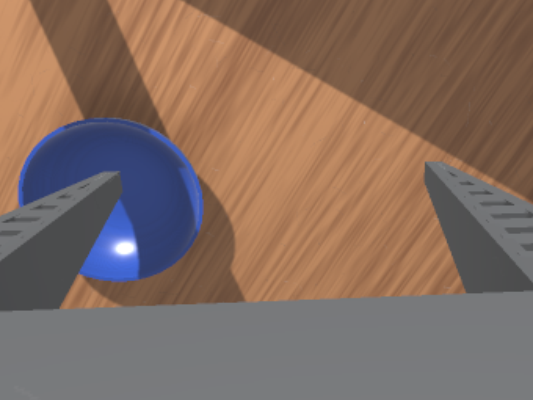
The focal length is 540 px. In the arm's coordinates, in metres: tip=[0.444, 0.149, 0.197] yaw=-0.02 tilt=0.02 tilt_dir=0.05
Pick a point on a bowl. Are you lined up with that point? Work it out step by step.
Bowl: pixel (146, 203)
Going straight down, the gripper lands at: (286, 28)
Gap right in the image ≈ -0.120 m
Gap up in the image ≈ -0.139 m
Image right, in the arm's axes = (cos(yaw), sin(yaw)) = (cos(-0.02), sin(-0.02)) = (1.000, -0.020)
Image up, in the arm's axes = (-sin(yaw), cos(yaw)) = (0.020, 1.000)
Move = gap right × image right + gap up × image up = -0.120 × (1.000, -0.020) + (-0.139) × (0.020, 1.000) = (-0.123, -0.137) m
Target = tip + move = (0.444, 0.149) + (-0.123, -0.137) = (0.321, 0.012) m
Length of the move = √((-0.123)² + (-0.137)²) = 0.184 m
Lined up (within 0.02 m)? 0.184 ≥ 0.02, so no
